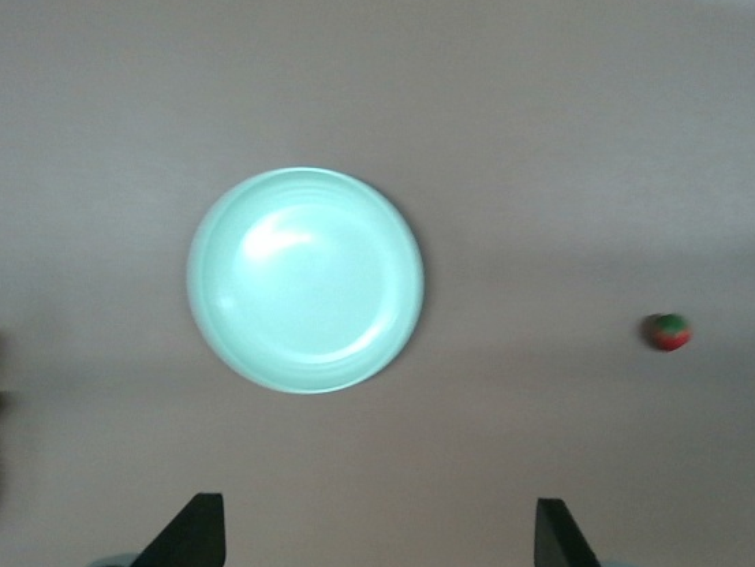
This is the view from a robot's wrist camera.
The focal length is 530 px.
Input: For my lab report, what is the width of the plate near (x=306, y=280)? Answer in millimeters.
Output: 209 mm
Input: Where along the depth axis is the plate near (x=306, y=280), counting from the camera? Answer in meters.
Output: 0.482 m
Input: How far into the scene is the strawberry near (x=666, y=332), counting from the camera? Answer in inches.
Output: 19.3 in
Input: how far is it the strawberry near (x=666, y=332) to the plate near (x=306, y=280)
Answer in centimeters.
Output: 33.7 cm
